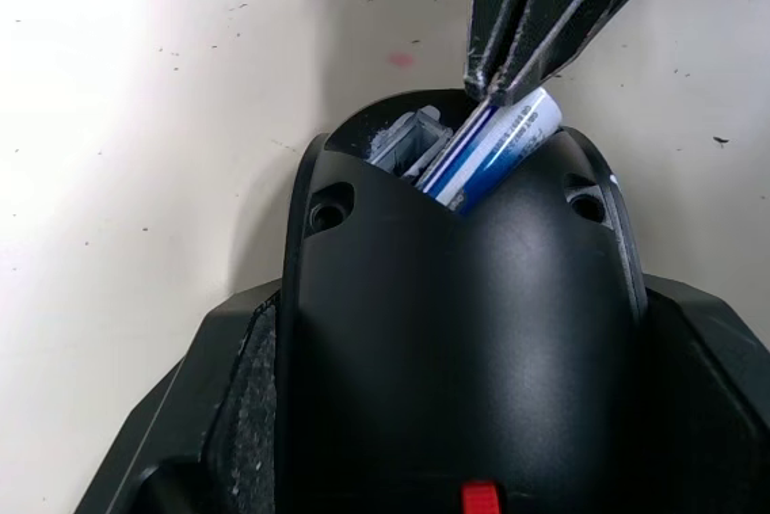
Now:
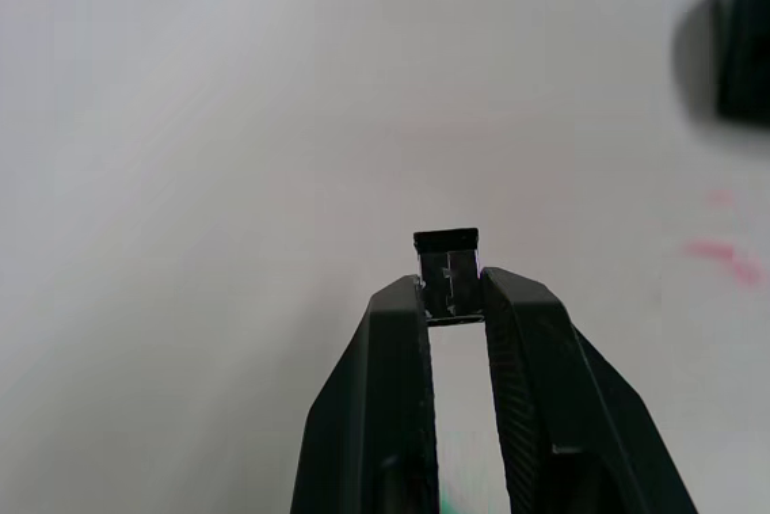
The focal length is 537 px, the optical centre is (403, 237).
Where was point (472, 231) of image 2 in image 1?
moved
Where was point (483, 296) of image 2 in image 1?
on the gripper
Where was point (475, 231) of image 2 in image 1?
moved
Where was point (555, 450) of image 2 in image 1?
on the gripper
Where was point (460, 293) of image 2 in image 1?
on the gripper
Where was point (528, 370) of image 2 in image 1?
on the gripper
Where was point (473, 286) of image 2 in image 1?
on the gripper
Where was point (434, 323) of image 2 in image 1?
on the gripper
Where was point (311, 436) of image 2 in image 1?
on the gripper
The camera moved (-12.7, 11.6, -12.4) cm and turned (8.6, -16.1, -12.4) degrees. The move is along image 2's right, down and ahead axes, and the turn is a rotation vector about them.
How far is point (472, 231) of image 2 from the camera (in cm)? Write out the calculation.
Match in image 1: it moved, so can't triangulate
Estimated depth: about 10.7 cm
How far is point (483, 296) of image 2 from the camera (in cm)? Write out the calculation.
Match in image 1: it moves with the camera, so can't triangulate
Estimated depth: about 9.7 cm
